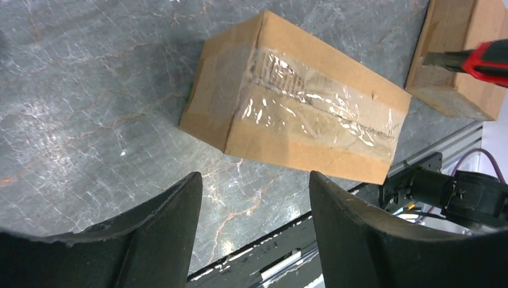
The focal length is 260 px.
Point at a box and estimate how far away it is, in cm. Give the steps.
Location: (292, 107)
Endpoints: (279, 164), (317, 39)
Span in the image = √((317 − 279)² + (164 − 39)²) = 131 px
Actual span ≈ 9.2 cm
Distance = focal length × actual span / span in the image = 260 × 9.2 / 131 = 18.3 cm
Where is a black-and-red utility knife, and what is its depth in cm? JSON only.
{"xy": [482, 62], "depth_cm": 14.4}
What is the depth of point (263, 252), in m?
0.350
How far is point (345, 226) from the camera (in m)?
0.087
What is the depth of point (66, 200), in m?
0.225
